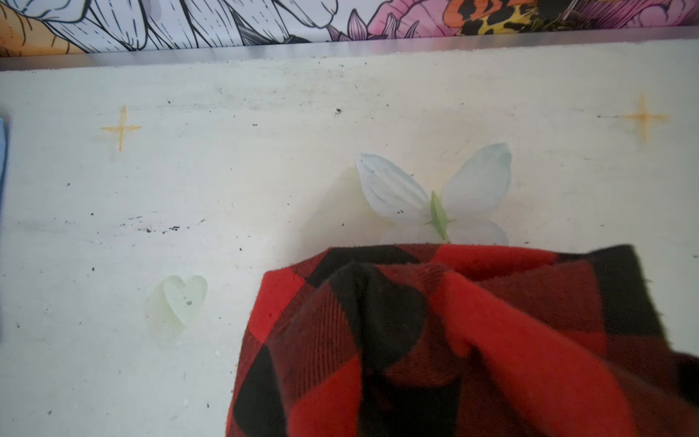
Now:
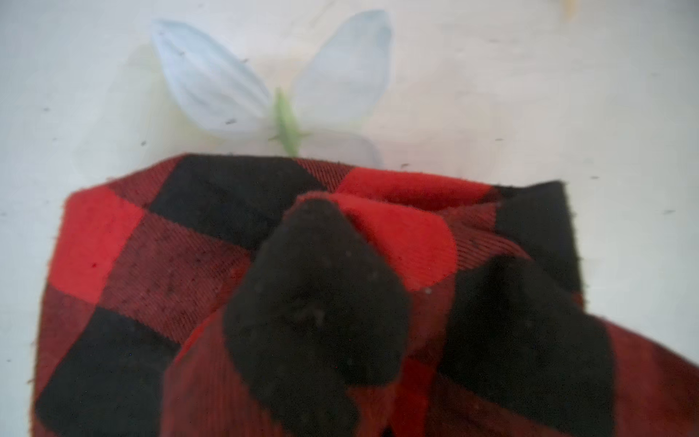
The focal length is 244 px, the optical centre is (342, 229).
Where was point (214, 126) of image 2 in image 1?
[389, 214]
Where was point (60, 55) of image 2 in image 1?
[302, 174]
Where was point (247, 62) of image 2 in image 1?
[413, 176]
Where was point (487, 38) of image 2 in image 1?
[583, 158]
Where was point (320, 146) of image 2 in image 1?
[462, 228]
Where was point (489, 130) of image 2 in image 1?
[593, 219]
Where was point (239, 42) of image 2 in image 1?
[408, 164]
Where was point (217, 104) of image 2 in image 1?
[392, 201]
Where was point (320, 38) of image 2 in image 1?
[461, 161]
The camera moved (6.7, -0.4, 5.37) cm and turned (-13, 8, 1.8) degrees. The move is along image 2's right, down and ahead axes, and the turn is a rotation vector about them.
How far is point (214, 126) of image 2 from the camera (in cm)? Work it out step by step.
In image 1: (389, 214)
Lens distortion: small
With the camera's turn undone = (389, 214) rotated by (13, -8, -1.8) degrees = (354, 156)
Parallax in x = 354 − 214 = 140 px
Pixels from centre = 354 − 342 = 12 px
Depth = (focal length × move right − pixels from centre × move ahead) / parallax = (244 × 6.7 − 12 × 5.37) / 140 = (1634.8 − 64.44) / 140 = 1570.36 / 140 = 11.2 cm
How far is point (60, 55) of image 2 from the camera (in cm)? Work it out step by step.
In image 1: (302, 174)
Lens distortion: small, but non-square pixels can throw off triangulation
Estimated depth ≈ 10.6 cm
